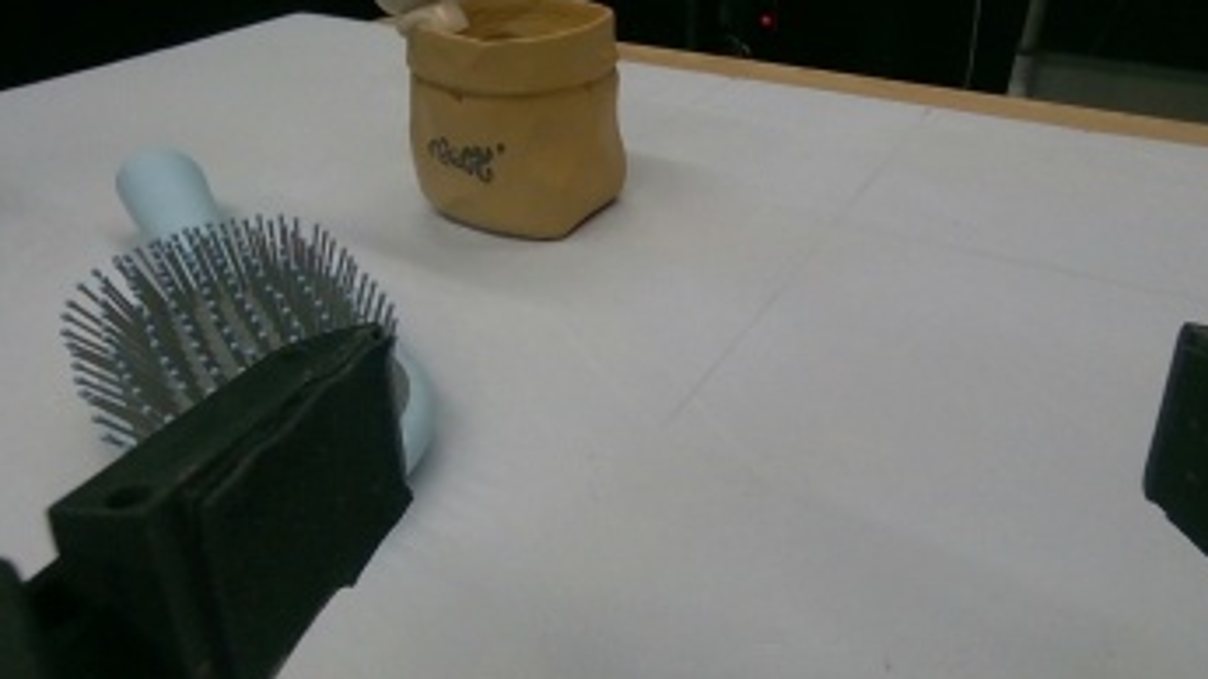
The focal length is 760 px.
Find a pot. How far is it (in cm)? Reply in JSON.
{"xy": [516, 113], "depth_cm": 26.5}
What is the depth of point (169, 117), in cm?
41.5
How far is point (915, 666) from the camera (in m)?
0.150
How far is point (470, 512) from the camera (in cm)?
18.5
